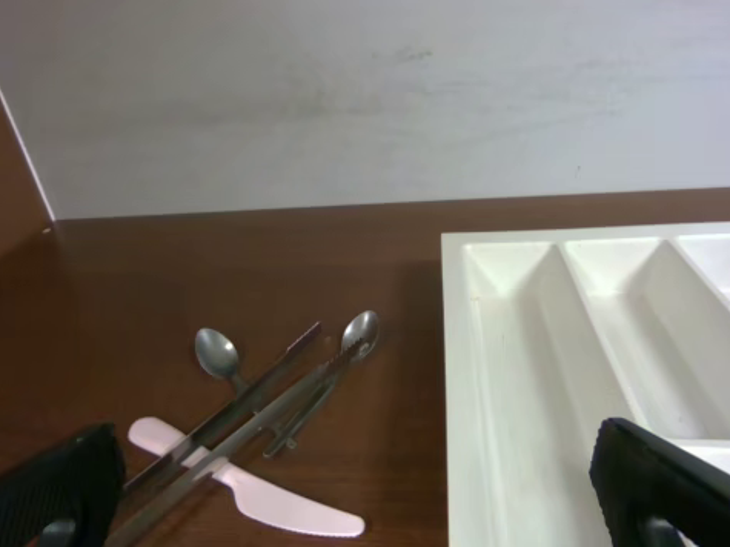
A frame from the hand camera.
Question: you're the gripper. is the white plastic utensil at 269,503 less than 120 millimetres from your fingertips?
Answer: No

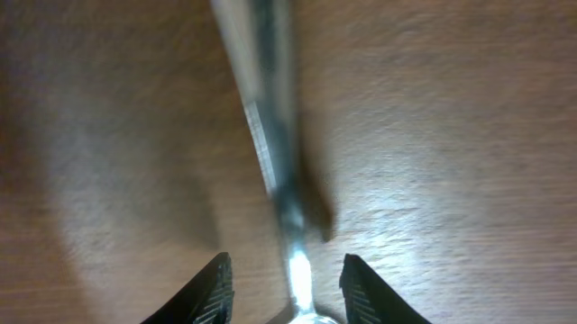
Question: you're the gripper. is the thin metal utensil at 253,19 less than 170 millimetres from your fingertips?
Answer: Yes

